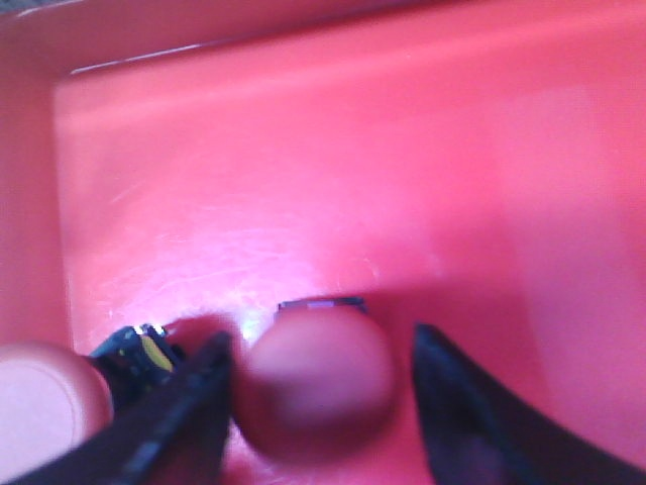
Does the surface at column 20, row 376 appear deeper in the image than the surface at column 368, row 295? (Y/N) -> N.
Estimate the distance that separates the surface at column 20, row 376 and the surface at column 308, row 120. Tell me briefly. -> Roughly 13.2 cm.
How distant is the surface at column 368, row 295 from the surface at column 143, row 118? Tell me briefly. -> 11.6 cm or so.
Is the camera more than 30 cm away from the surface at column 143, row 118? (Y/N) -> N.
